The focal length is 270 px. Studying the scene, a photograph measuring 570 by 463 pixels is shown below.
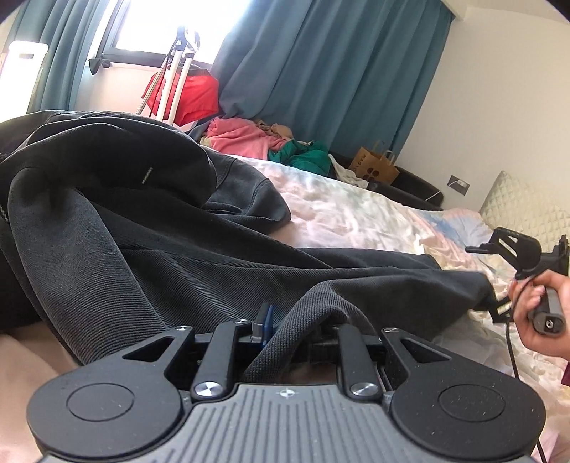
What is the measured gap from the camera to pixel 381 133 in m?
2.023

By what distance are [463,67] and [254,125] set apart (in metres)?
1.908

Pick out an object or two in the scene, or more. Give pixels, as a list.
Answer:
- rumpled dark-grey ribbed-cotton garment [171, 256]

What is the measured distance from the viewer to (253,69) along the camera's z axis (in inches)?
54.96

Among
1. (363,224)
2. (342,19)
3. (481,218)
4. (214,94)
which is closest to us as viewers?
(363,224)

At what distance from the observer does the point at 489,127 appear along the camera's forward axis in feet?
4.484

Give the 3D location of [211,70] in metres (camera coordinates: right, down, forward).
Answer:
(-0.442, -1.033, 1.290)

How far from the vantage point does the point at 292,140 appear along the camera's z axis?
1.384m

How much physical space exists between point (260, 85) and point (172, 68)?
0.755m

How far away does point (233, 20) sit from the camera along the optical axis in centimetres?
117.1

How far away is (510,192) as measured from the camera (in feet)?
3.888

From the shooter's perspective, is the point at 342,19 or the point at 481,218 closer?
the point at 481,218

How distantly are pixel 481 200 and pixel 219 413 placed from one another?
1.955 metres

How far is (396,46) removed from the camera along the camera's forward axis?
5.333 ft

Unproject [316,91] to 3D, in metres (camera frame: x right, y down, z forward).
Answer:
(0.214, -1.087, 1.659)

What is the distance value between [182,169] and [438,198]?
6.418 ft

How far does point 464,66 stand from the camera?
5.012 ft

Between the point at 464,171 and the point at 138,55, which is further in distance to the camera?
the point at 464,171
